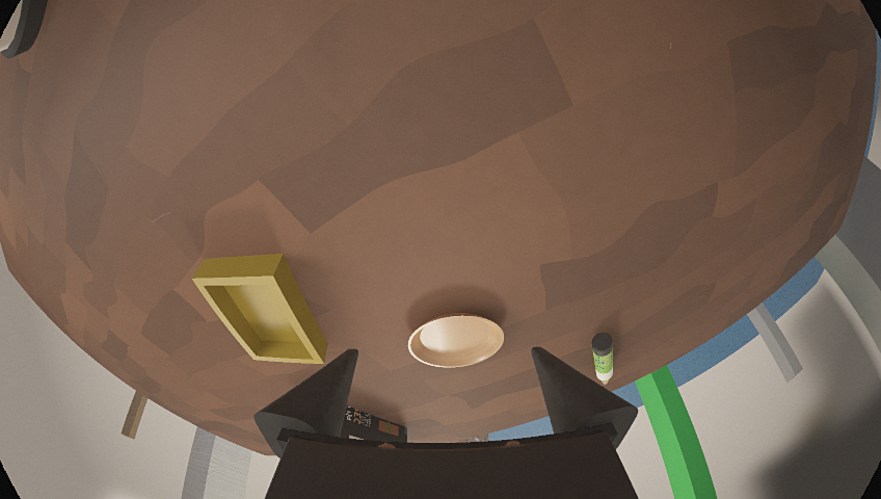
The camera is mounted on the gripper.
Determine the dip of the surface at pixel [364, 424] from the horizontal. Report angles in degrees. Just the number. 90
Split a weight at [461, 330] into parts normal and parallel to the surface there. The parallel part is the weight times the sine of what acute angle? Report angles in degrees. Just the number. 0
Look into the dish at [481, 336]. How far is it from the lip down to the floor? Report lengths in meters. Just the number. 0.008
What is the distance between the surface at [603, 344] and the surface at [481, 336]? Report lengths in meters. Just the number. 0.111
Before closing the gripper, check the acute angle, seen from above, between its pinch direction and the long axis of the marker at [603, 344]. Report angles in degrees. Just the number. 62
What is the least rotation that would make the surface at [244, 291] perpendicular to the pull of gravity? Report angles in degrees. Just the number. 0
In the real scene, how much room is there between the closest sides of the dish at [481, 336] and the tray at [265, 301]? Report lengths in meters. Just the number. 0.065
